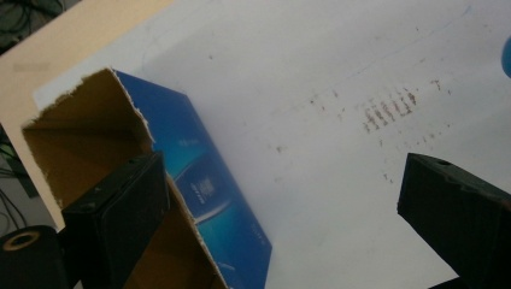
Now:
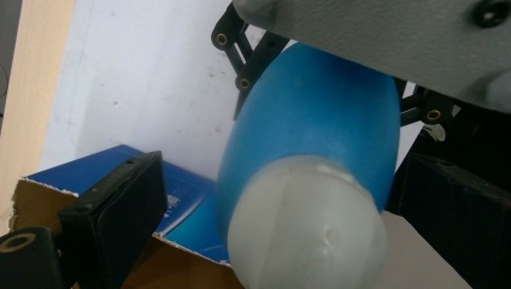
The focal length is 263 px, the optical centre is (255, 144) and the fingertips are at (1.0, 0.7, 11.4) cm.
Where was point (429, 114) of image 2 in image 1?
out of view
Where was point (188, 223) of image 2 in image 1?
[216, 222]
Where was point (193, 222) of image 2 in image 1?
[220, 224]
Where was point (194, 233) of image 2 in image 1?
[219, 238]
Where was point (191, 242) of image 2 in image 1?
[215, 248]
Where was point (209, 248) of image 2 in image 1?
[225, 265]
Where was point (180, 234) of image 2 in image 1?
[208, 231]
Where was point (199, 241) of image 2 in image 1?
[220, 251]
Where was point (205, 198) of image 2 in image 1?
[231, 202]
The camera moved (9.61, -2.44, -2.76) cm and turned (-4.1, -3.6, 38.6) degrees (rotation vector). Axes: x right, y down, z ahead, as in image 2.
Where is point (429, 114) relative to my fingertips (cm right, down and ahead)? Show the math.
In image 1: out of view, so can't triangulate
Estimated depth ≈ 10.3 cm
Right of the camera = (x − centre x) × depth ÷ focal length = (429 − 255) × 10.3 ÷ 263 = 6.8 cm
Down from the camera = (y − centre y) × depth ÷ focal length = (114 − 144) × 10.3 ÷ 263 = -1.2 cm
From the fingertips = (right, down, depth) − fingertips = (6.8, -1.2, 10.3) − (1.0, 0.7, 11.4) = (5.8, -1.9, -1.1) cm
Between the fingers? no
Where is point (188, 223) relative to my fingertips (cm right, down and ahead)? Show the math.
In image 1: (216, 222)
Lens distortion: small
With the camera's turn undone = (216, 222) rotated by (4.1, 3.6, -38.6) degrees = (282, 205)
Parallax in x = 282 − 188 = 94 px
Pixels from centre = 282 − 255 = 27 px
Depth = (focal length × move right − pixels from centre × move ahead) ÷ parallax = (263 × 9.61 − 27 × (-2.76)) ÷ 94 = (2527.43 − (-74.52)) ÷ 94 = 2601.95 ÷ 94 = 27.7 cm
Right of the camera = (x − centre x) × depth ÷ focal length = (188 − 255) × 27.7 ÷ 263 = -7.1 cm
Down from the camera = (y − centre y) × depth ÷ focal length = (223 − 144) × 27.7 ÷ 263 = 8.3 cm
From the fingertips = (right, down, depth) − fingertips = (-7.1, 8.3, 27.7) − (1.0, 0.7, 11.4) = (-8.1, 7.6, 16.3) cm
Between the fingers? no
